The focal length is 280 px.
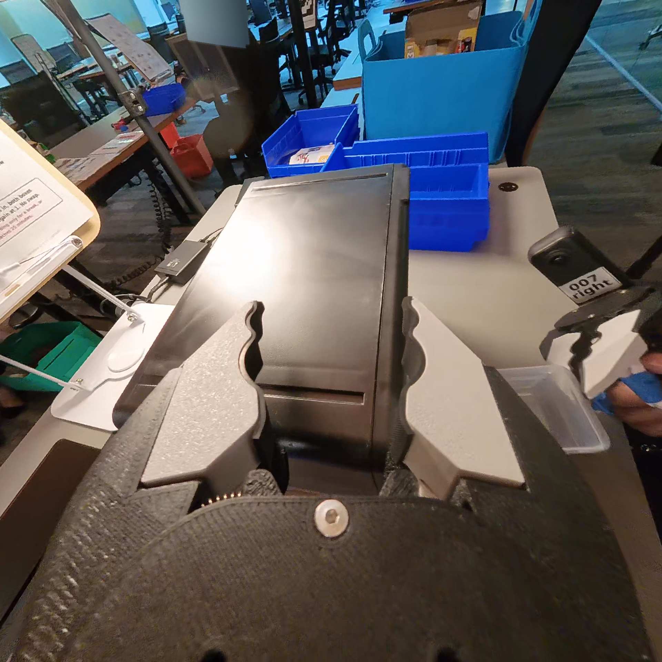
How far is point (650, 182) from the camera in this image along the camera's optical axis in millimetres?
1721

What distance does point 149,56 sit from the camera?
2.150 metres

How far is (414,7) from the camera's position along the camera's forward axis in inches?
103.73

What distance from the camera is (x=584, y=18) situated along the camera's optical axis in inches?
32.20

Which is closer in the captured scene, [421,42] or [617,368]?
[617,368]

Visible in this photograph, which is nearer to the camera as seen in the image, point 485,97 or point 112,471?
point 112,471

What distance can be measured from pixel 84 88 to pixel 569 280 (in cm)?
624.4

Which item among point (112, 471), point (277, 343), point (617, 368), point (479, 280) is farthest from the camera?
point (479, 280)

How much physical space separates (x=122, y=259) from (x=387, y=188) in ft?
9.161

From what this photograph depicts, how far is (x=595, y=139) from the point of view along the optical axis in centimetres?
212.1

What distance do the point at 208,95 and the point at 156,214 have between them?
150.4cm

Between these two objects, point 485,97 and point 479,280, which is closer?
point 479,280

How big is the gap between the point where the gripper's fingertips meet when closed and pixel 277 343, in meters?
0.040

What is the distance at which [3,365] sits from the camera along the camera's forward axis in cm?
150.0

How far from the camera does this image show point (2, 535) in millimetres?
336

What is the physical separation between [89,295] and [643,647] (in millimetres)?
2285

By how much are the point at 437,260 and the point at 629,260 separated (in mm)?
1629

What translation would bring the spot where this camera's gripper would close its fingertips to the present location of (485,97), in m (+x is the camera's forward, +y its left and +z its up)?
(0.536, -0.384, 0.563)

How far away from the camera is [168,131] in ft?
10.666

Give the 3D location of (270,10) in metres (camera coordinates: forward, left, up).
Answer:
(3.918, 0.858, 4.525)

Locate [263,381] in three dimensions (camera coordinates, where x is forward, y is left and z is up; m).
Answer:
(0.148, 0.036, -0.027)

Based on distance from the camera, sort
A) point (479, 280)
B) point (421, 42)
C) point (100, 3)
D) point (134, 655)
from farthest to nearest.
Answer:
point (100, 3) → point (421, 42) → point (479, 280) → point (134, 655)

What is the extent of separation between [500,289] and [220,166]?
2.504 m

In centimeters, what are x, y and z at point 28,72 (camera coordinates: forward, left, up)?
(398.4, 434.5, 370.2)

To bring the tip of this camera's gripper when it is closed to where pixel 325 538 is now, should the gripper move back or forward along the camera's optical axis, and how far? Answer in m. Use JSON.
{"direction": "back", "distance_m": 0.104}

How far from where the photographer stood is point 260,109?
1873 millimetres

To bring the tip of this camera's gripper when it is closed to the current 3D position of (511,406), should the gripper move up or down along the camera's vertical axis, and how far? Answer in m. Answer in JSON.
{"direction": "down", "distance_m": 0.037}
